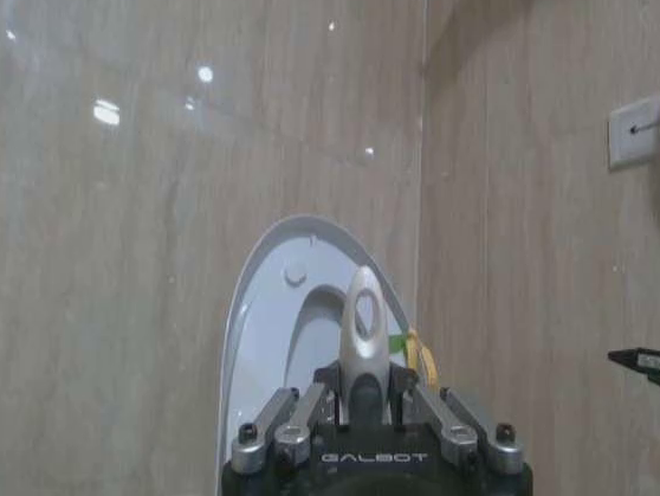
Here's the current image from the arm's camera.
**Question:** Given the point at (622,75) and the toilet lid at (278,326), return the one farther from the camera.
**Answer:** point at (622,75)

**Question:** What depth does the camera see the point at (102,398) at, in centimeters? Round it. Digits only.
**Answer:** 71

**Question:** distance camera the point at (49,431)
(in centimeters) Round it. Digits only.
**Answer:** 67

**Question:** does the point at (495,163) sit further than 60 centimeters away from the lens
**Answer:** Yep

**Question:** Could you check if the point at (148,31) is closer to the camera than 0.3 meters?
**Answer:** Nope

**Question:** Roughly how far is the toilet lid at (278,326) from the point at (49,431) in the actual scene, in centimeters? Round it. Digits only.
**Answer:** 43

